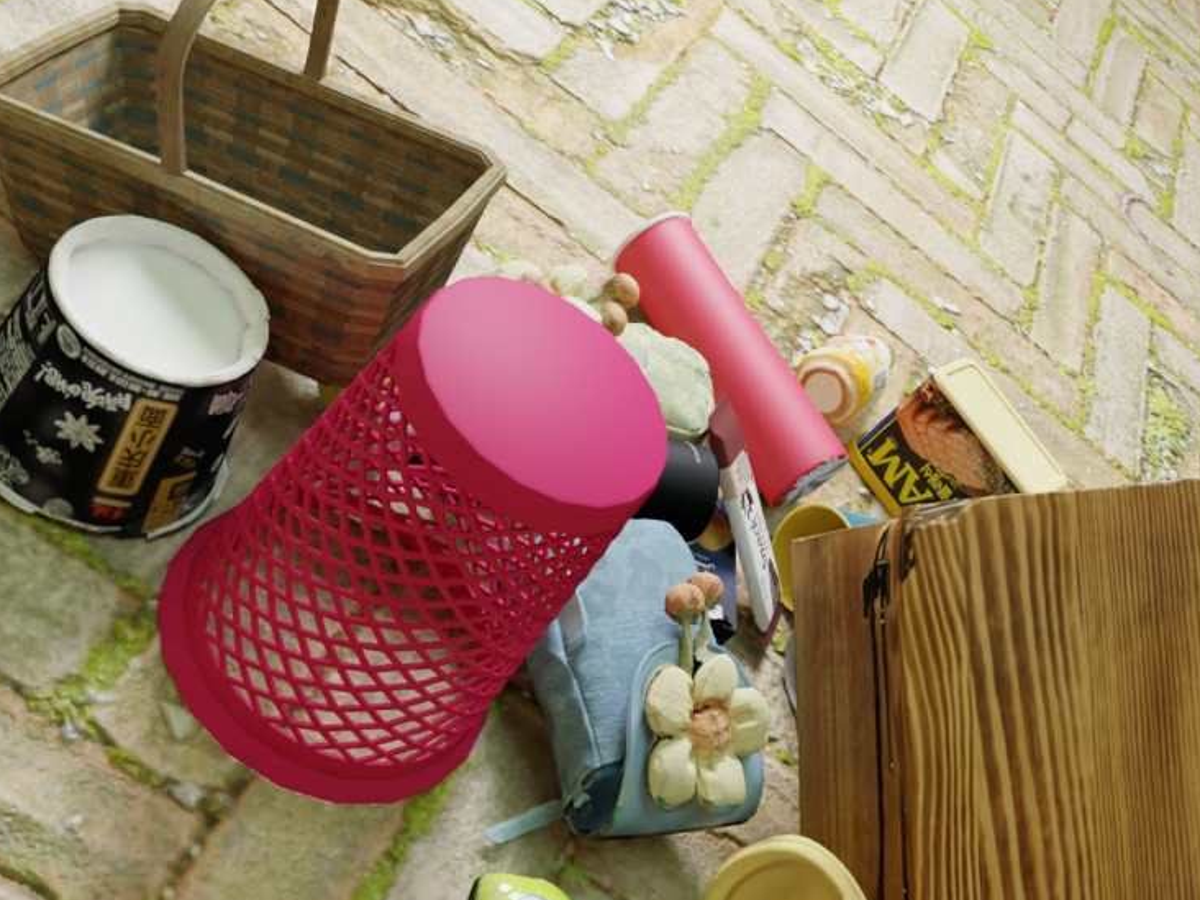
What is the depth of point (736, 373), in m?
1.058
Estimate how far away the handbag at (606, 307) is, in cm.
94.5
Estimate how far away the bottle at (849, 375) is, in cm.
118.9
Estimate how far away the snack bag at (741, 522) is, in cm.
97.5
